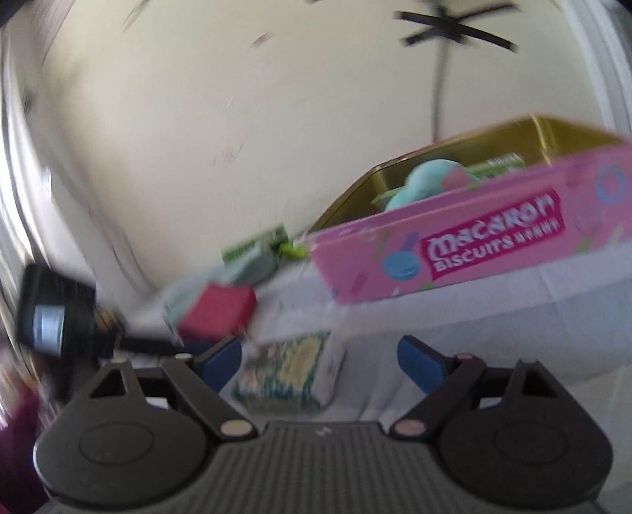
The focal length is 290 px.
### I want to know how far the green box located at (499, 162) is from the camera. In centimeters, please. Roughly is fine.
roughly 28 centimeters

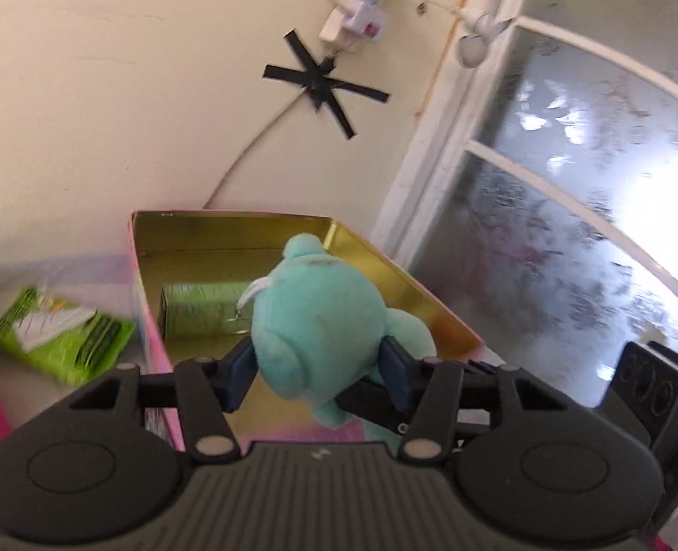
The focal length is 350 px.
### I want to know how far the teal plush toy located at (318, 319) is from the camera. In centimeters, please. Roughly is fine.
roughly 13 centimeters

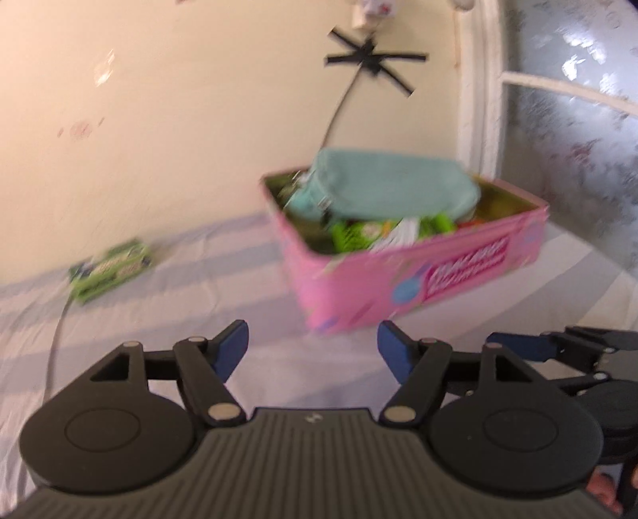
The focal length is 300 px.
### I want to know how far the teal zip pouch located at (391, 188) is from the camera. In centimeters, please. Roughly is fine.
roughly 34 centimeters

